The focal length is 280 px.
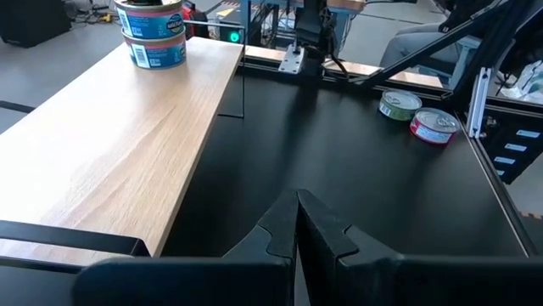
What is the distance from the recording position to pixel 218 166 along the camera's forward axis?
1.536 feet

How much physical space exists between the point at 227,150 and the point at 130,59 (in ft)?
0.69

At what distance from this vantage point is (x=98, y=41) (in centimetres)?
277.8

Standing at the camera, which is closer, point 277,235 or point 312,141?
point 277,235

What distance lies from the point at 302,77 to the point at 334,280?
26.95 inches

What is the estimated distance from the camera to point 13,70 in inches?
88.37

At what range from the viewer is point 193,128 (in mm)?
301

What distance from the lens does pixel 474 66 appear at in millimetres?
603

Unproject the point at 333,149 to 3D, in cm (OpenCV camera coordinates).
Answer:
(11.4, -1.2, 52.0)

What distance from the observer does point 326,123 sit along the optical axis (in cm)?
58.0

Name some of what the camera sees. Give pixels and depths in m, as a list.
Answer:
- green can (399, 104): 0.604 m

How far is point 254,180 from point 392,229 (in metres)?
0.22

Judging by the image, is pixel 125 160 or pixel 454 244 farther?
pixel 454 244

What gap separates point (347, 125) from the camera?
58.0 cm

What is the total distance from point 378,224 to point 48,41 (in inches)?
138.62

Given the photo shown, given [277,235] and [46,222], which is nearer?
[277,235]

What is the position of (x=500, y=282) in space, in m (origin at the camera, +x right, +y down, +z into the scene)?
(0.029, 0.016, 0.035)

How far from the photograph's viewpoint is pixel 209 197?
417 mm
